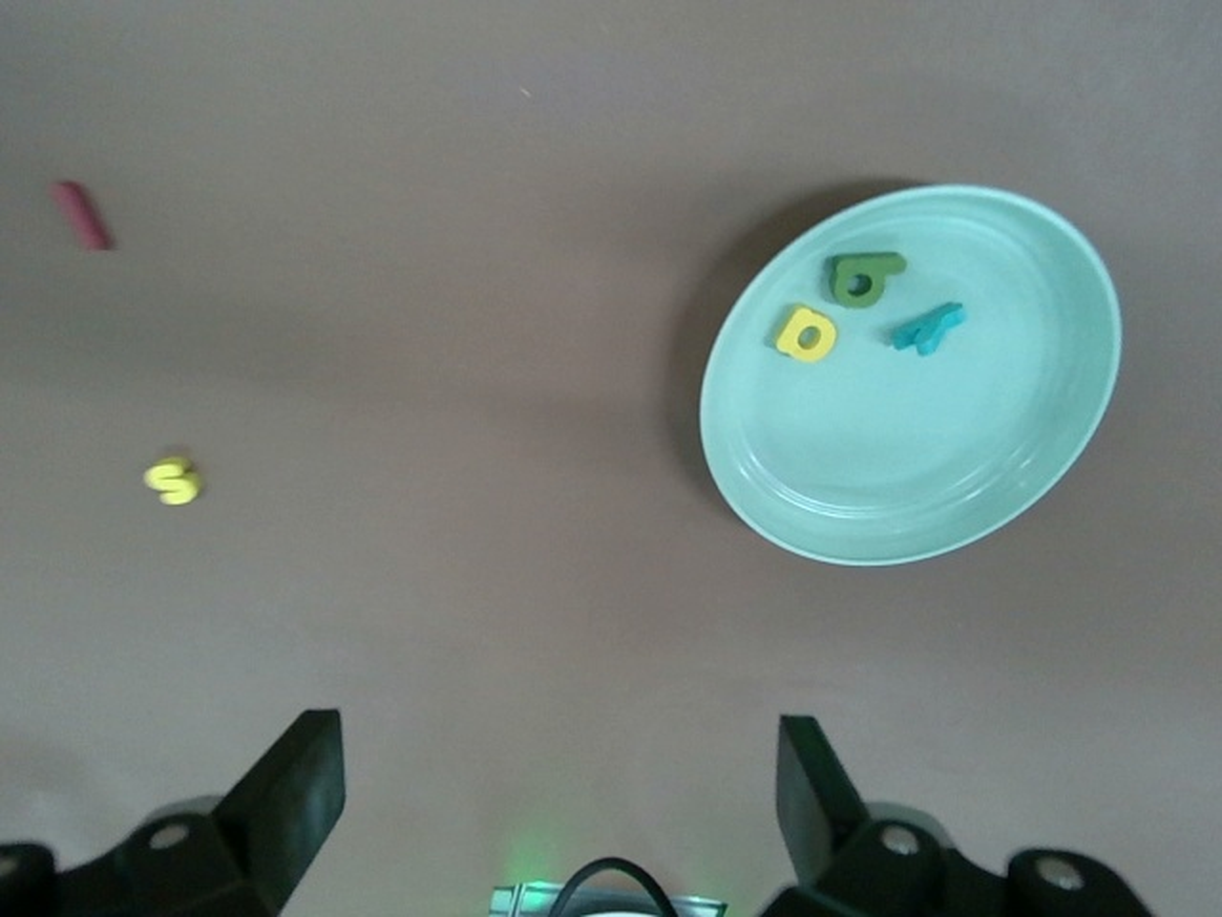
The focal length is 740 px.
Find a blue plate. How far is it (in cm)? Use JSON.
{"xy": [875, 453], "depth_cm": 39.1}
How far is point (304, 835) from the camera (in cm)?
13.1
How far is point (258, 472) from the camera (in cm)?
39.5
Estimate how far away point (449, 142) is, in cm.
31.3
